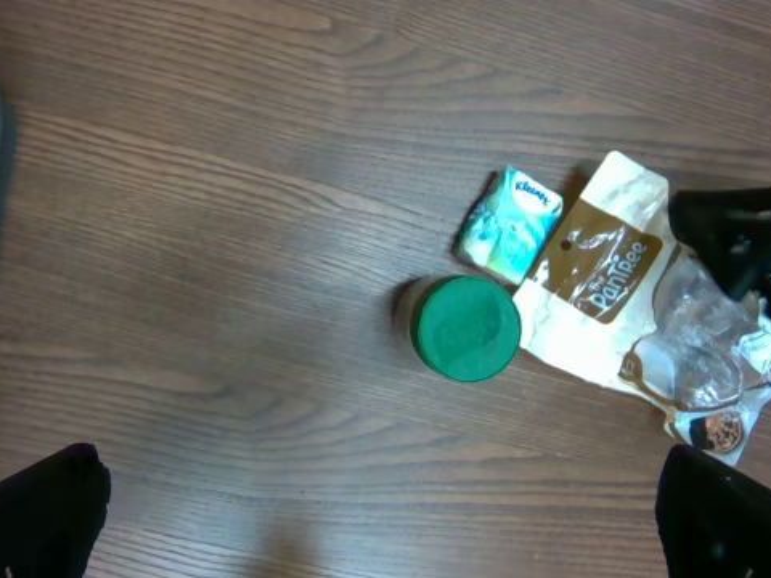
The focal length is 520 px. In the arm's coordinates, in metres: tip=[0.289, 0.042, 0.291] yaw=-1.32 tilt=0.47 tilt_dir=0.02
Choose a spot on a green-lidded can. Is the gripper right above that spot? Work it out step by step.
Green-lidded can: at (460, 323)
Where the gripper would land: (312, 333)
Offset right in the picture ≈ 0.086 m
Offset up in the picture ≈ 0.014 m
Picture right, in the arm's axes = (cos(yaw), sin(yaw)) = (cos(-1.32), sin(-1.32)) = (0.248, -0.969)
Picture up, in the arm's axes = (-sin(yaw), cos(yaw)) = (0.969, 0.248)
Move = offset right × picture right + offset up × picture up = 0.086 × (0.248, -0.969) + 0.014 × (0.969, 0.248) = (0.035, -0.080) m
Goal = tip + move = (0.289, 0.042) + (0.035, -0.080) = (0.324, -0.038) m
Length of the move = √(0.035² + (-0.080)²) = 0.087 m
Lined up (within 0.02 m)? 0.087 ≥ 0.02, so no
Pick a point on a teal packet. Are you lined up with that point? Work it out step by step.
Teal packet: at (516, 214)
Where the gripper would land: (312, 333)
Offset right in the picture ≈ 0.144 m
Offset up in the picture ≈ 0.089 m
Picture right, in the arm's axes = (cos(yaw), sin(yaw)) = (cos(-1.32), sin(-1.32)) = (0.248, -0.969)
Picture up, in the arm's axes = (-sin(yaw), cos(yaw)) = (0.969, 0.248)
Move = offset right × picture right + offset up × picture up = 0.144 × (0.248, -0.969) + 0.089 × (0.969, 0.248) = (0.122, -0.117) m
Goal = tip + move = (0.289, 0.042) + (0.122, -0.117) = (0.411, -0.075) m
Length of the move = √(0.122² + (-0.117)²) = 0.169 m
Lined up (within 0.02 m)? 0.169 ≥ 0.02, so no
